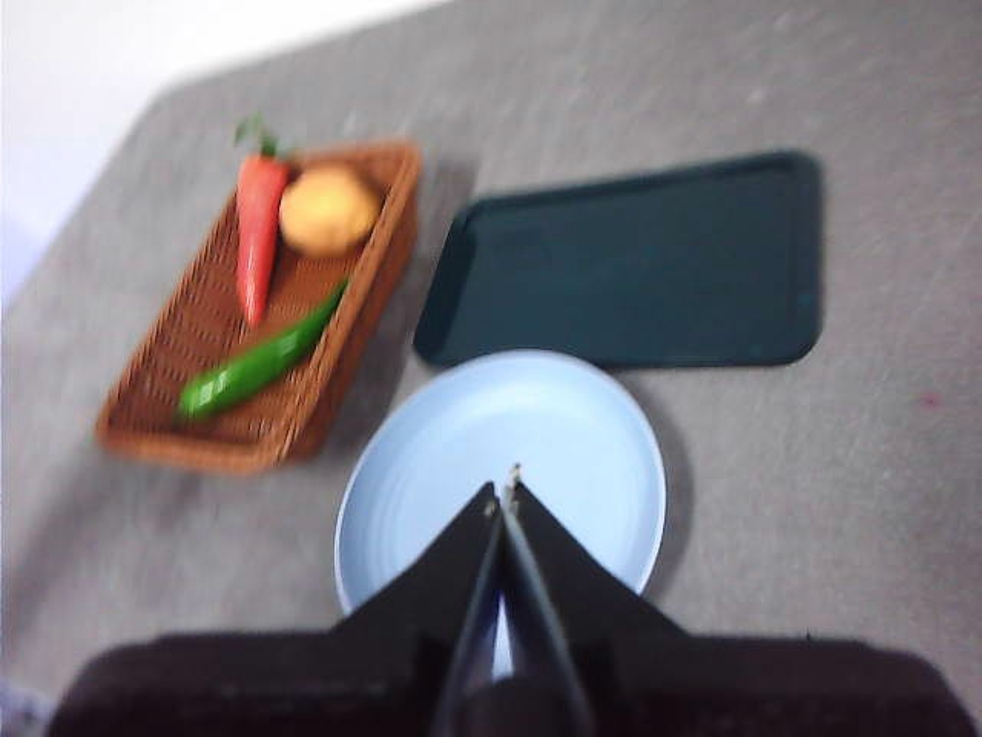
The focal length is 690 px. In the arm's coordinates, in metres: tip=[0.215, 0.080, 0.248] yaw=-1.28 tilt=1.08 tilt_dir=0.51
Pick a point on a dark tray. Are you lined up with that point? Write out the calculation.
Dark tray: at (645, 263)
Where the gripper would land if it went straight down: (695, 736)
Error right in the image: about 0.016 m (measured in the arm's xy plane; from this camera angle, the point appears left of the landing spot)
Error up in the image: about 0.273 m
Image right, in the arm's axes = (cos(yaw), sin(yaw)) = (cos(-1.28), sin(-1.28)) = (0.287, -0.958)
Image up, in the arm's axes = (-sin(yaw), cos(yaw)) = (0.958, 0.287)
Move = error right * image right + error up * image up = 0.016 * (0.287, -0.958) + 0.273 * (0.958, 0.287) = (0.266, 0.063) m
Target = tip + move = (0.215, 0.080) + (0.266, 0.063) = (0.481, 0.143) m
Length of the move = sqrt(0.266^2 + 0.063^2) = 0.273 m
Lined up (within 0.02 m)? 0.273 >= 0.02, so no
